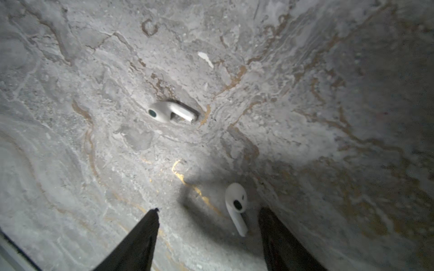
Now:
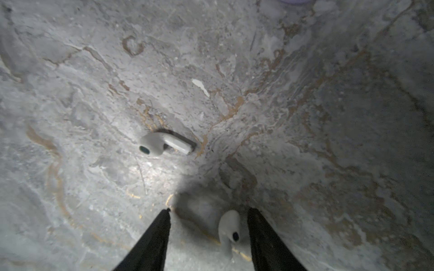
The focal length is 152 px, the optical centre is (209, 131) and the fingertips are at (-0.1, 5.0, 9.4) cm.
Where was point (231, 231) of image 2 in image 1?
[232, 200]
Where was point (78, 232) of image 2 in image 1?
[103, 190]
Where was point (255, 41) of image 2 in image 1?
[259, 9]
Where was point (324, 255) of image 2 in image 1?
[337, 241]
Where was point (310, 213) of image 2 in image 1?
[319, 190]
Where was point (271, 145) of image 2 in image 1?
[274, 114]
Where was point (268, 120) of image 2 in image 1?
[271, 88]
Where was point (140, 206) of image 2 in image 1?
[150, 170]
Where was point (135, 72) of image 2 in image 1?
[150, 50]
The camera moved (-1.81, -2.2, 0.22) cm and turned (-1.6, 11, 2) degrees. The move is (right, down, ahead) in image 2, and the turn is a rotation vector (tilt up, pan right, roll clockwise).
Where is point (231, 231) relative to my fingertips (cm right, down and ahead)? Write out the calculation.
In image 1: (232, 200)
Lens distortion: small
With the camera's turn undone = (232, 200) rotated by (1.6, -11, -2) degrees = (205, 194)
Shift in y = 194 - 231 = -37 px
Pixels from centre = 194 - 131 = 63 px
Depth = (focal length * move down - pixels from centre * move ahead) / shift = (152 * (-2.2) - 63 * 0.22) / (-37) = (-334.4 - 13.86) / (-37) = -348.26 / (-37) = 9.4 cm
Right of the camera ≈ 1.4 cm
Down from the camera ≈ 5.8 cm
Offset = (right, down, depth) - fingertips = (1.4, 5.8, 9.4) - (-0.1, 5.0, 9.4) = (1.5, 0.8, 0.0) cm
Between the fingers? yes
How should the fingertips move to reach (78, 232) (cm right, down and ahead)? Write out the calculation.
In image 1: (103, 190)
Lens distortion: small
With the camera's turn undone = (103, 190) rotated by (1.6, -11, -2) degrees = (57, 200)
Shift in y = 200 - 232 = -32 px
Pixels from centre = 200 - 131 = 69 px
Depth = (focal length * move down - pixels from centre * move ahead) / shift = (152 * (-2.2) - 69 * 0.22) / (-32) = (-334.4 - 15.18) / (-32) = -349.58 / (-32) = 10.9 cm
Right of the camera ≈ -9.4 cm
Down from the camera ≈ 6.8 cm
Offset = (right, down, depth) - fingertips = (-9.4, 6.8, 10.9) - (-0.1, 5.0, 9.4) = (-9.3, 1.8, 1.5) cm
Between the fingers? no
